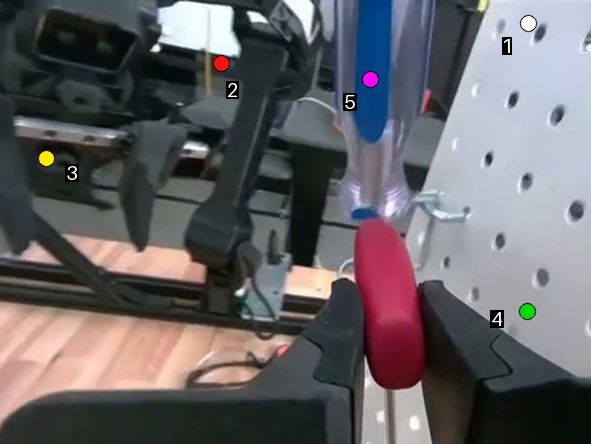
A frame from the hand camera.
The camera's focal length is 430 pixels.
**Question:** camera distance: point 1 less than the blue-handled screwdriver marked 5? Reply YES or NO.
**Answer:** NO

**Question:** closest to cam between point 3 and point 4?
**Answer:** Point 4, it seems.

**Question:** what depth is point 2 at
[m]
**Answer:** The depth is 2.941 meters.

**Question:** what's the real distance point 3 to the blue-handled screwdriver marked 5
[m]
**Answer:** 0.225 meters or so.

